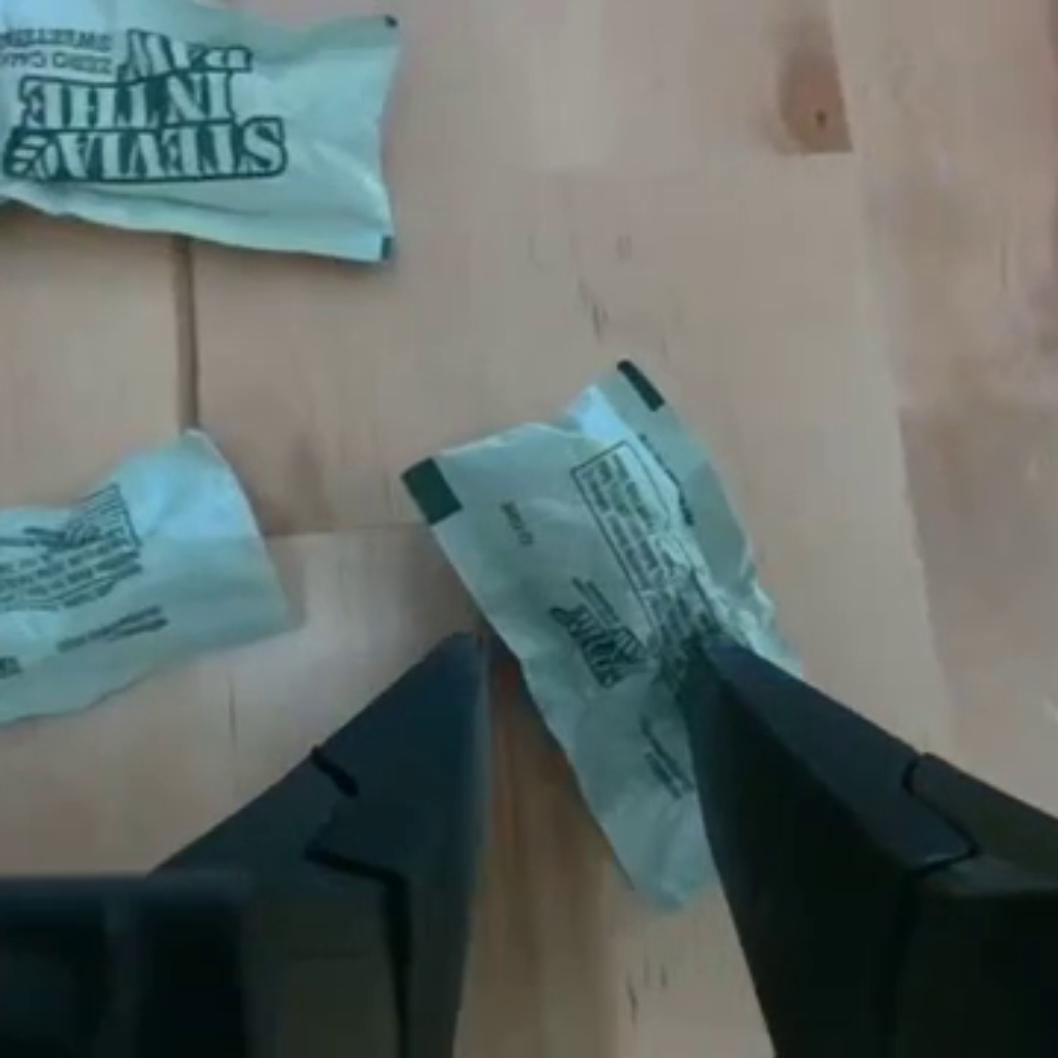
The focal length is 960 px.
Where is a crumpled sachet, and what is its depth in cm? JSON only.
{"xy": [656, 780], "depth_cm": 10.8}
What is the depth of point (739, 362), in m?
0.119
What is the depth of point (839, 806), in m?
0.066
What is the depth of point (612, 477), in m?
0.102
